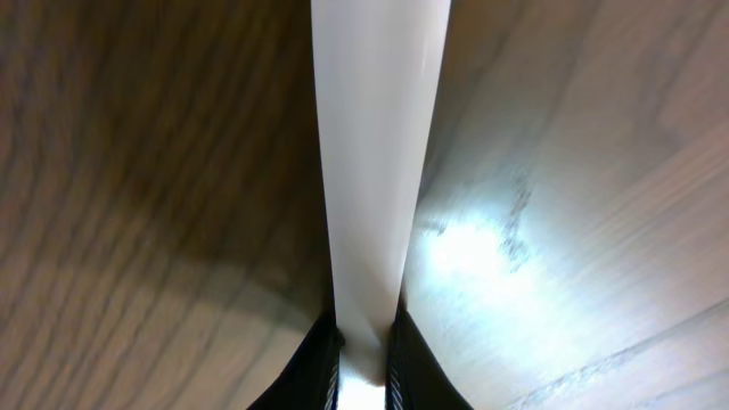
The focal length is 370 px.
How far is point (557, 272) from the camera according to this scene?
8.6cm

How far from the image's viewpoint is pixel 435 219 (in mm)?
80

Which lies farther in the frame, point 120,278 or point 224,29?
point 120,278

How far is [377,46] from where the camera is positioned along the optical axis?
6.5 cm

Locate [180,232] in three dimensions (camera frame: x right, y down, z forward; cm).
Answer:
(-4.1, 0.7, 8.3)

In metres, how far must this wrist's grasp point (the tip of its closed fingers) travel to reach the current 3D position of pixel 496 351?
0.037

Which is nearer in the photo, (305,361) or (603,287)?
(305,361)

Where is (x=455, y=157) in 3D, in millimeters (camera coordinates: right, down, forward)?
(19, -9, 74)

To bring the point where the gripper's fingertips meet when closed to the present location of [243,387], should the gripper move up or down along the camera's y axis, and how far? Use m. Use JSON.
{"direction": "down", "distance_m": 0.019}

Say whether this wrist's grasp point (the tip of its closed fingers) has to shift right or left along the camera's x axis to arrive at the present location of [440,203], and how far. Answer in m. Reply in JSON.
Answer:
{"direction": "right", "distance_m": 0.017}

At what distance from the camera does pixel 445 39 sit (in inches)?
2.51

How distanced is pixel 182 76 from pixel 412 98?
42mm

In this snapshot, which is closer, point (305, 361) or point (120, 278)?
point (305, 361)

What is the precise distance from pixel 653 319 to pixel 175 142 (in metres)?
0.120

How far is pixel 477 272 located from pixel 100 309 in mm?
95

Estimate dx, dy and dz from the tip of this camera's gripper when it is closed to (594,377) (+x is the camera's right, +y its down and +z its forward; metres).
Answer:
(0.066, 0.014, 0.008)

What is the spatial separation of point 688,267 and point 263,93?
0.102 metres

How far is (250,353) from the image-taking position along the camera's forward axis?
0.329 ft

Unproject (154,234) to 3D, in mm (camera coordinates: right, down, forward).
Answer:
(-47, 7, 83)

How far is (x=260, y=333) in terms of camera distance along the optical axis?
9.7cm

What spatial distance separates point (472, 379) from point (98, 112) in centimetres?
11.1

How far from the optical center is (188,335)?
0.098 m

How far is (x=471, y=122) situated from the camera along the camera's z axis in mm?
70

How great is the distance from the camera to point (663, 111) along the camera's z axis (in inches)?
2.71
